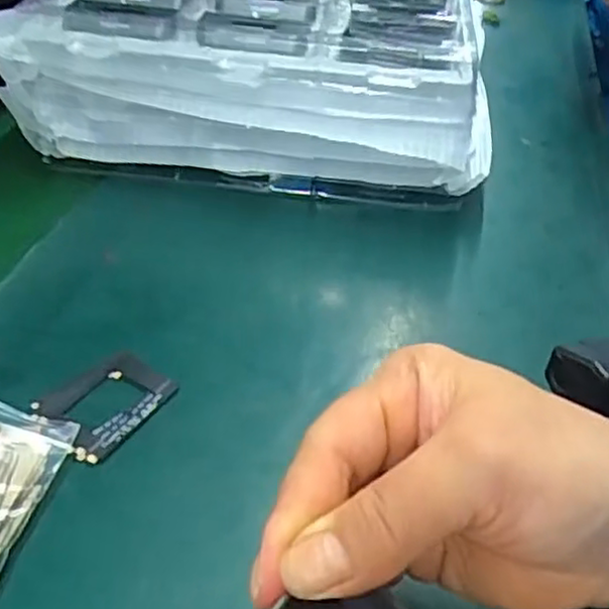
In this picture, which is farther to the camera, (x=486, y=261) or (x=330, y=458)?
(x=486, y=261)

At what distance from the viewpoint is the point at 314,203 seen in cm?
48.0

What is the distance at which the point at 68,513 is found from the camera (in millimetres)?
286

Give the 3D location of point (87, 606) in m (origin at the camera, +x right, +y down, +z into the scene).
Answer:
(-0.078, 0.109, 0.264)

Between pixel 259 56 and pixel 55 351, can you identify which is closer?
pixel 55 351

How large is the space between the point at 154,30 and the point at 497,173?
10.09 inches

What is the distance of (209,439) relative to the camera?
0.320 meters

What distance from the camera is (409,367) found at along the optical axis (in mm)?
218

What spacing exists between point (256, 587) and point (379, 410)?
0.058 metres

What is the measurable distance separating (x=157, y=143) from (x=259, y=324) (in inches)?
6.06

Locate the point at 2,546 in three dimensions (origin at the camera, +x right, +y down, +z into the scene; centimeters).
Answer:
(-11.1, 8.9, 26.9)

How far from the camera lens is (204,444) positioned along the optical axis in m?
0.318

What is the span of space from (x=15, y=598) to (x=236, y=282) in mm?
211

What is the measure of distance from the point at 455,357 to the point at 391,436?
0.104 feet

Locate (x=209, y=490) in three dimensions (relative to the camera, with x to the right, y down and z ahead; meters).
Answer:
(-0.039, 0.077, 0.298)

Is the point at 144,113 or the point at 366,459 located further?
the point at 144,113

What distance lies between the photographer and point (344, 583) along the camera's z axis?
18.3 cm

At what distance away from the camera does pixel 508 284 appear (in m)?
0.414

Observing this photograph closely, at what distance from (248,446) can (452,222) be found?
0.228 metres

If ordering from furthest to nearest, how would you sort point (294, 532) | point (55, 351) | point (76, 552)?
1. point (55, 351)
2. point (76, 552)
3. point (294, 532)

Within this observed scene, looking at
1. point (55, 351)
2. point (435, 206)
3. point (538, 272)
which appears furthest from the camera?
point (435, 206)

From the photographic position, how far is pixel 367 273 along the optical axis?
0.437m

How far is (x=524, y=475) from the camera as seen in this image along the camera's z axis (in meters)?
0.177
